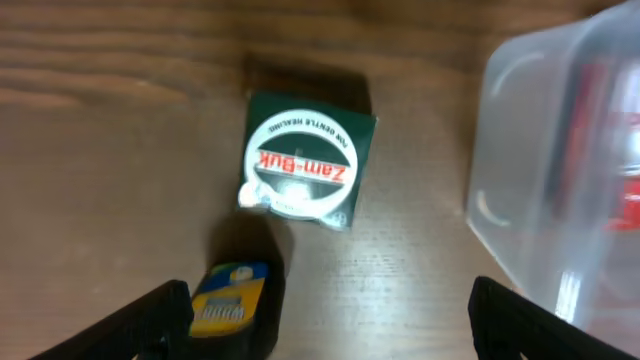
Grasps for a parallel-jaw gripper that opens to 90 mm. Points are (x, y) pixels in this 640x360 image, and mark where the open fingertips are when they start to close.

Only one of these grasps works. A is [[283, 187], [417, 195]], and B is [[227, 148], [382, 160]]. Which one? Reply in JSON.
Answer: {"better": "B", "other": "finger_hits_object"}

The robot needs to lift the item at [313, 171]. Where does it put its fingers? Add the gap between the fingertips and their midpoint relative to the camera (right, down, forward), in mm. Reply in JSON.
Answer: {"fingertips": [[230, 142], [378, 169]], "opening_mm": 84, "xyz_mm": [-10, -13, 181]}

